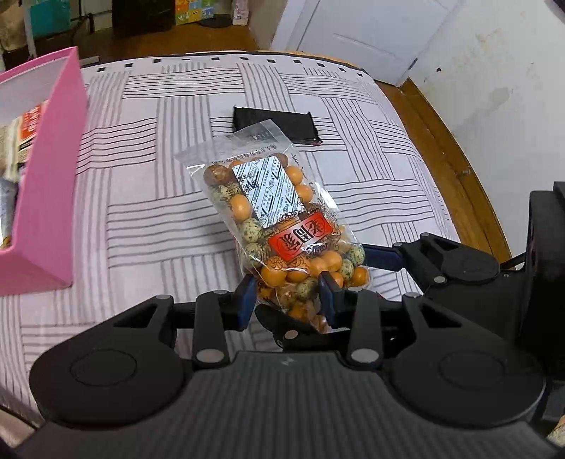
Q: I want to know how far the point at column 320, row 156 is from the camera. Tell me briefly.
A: Looks like 36.1cm.
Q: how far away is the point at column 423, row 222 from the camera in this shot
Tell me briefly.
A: 37.5cm.
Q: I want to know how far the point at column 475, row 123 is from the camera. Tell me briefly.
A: It's 116.0cm away.
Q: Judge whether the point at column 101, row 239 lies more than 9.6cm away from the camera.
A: Yes
